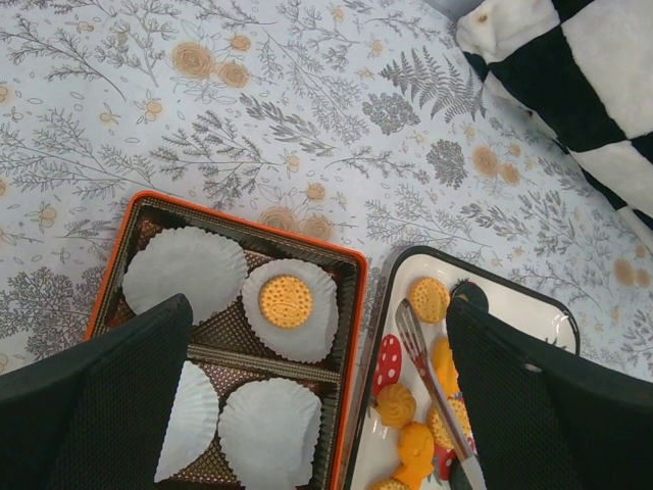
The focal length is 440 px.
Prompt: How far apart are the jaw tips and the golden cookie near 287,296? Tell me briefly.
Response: Estimated at 24.4 cm.

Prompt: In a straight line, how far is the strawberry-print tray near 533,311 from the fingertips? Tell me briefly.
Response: Approximately 44.5 cm.

